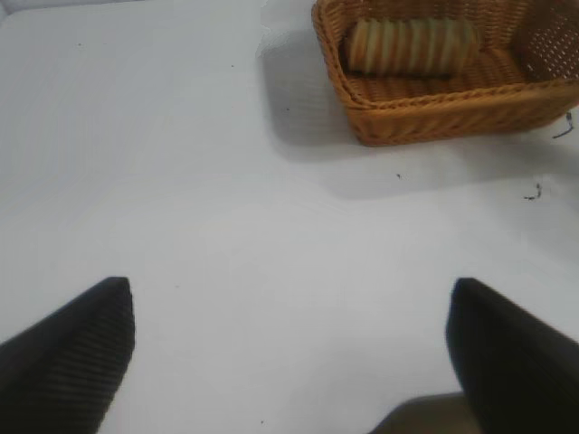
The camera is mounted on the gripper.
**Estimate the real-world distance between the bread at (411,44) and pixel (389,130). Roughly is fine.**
It's about 11cm.

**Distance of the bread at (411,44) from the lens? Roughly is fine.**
The camera is 47cm from the bread at (411,44).

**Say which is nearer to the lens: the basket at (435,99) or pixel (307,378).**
Pixel (307,378) is nearer.

